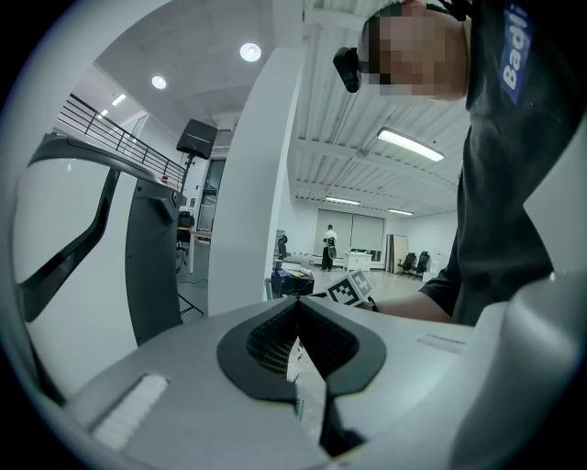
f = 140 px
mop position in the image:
mop not visible
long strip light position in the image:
<410, 146>
